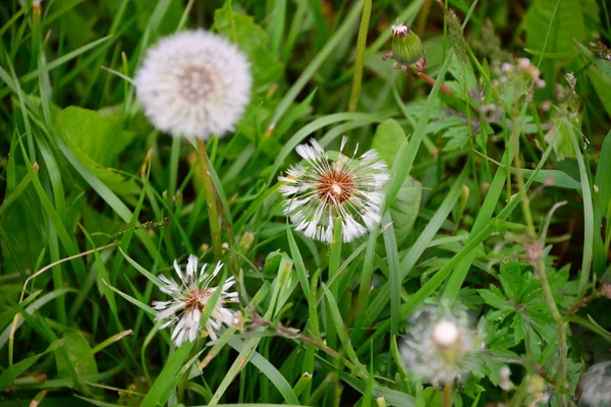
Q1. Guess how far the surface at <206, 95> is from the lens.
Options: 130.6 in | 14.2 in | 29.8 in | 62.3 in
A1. 14.2 in

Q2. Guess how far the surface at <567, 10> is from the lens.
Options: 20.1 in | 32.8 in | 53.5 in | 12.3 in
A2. 20.1 in

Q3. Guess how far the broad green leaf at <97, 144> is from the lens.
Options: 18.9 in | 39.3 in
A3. 18.9 in

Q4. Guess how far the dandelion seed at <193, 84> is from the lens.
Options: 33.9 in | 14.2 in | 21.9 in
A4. 14.2 in

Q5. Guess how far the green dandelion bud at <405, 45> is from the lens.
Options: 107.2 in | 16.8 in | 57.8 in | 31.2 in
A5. 16.8 in

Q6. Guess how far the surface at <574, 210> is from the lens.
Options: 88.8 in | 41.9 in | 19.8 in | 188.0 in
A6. 19.8 in

